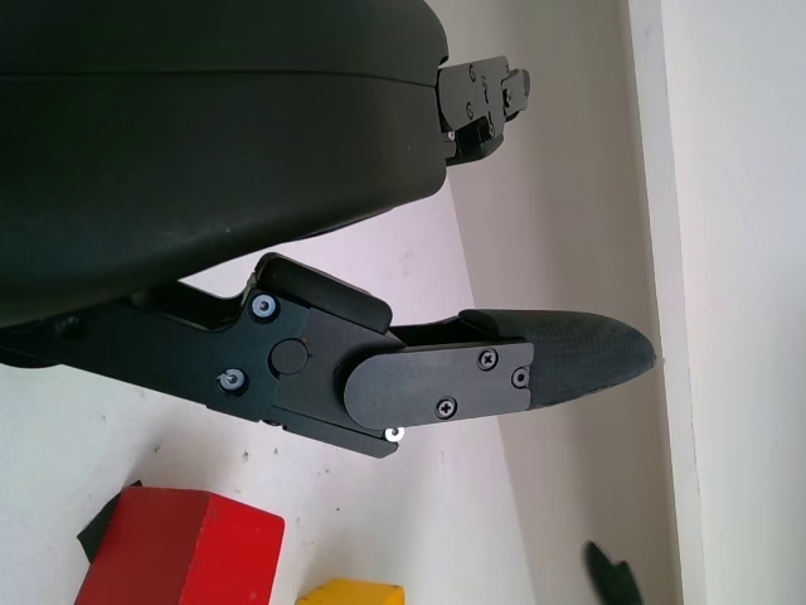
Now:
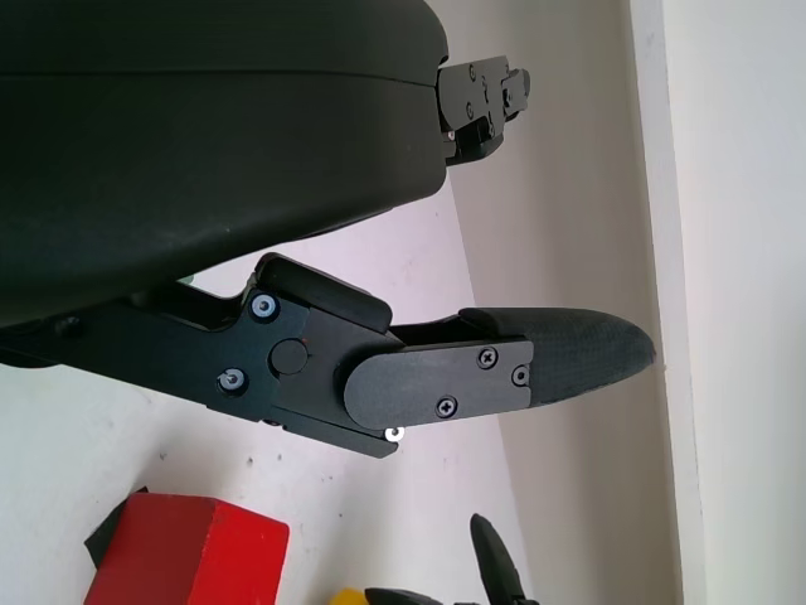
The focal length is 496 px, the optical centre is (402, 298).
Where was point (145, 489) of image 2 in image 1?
[139, 483]
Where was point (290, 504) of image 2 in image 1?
[286, 498]
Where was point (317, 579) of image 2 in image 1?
[314, 572]
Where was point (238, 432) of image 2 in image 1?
[234, 427]
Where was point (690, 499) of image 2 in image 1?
[688, 493]
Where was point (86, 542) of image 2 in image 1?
[79, 536]
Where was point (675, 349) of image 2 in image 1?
[674, 344]
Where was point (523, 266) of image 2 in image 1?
[521, 260]
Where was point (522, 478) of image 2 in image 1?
[520, 472]
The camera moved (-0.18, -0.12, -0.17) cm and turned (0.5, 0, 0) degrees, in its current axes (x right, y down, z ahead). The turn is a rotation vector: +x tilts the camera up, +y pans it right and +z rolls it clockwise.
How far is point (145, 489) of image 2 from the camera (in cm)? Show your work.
In image 1: (139, 483)
Lens distortion: small
With the camera's turn undone = (139, 483) rotated by (-0.5, 0, 0) degrees = (138, 488)
Shift in x = 138 − 145 = -7 px, too small to triangulate
Estimated depth ≈ 19.3 cm
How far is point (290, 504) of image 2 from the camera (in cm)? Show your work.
In image 1: (286, 498)
Lens distortion: small
With the camera's turn undone = (286, 498) rotated by (-0.5, 0, 0) degrees = (286, 503)
Shift in x = 286 − 290 = -4 px, too small to triangulate
Estimated depth ≈ 27.1 cm
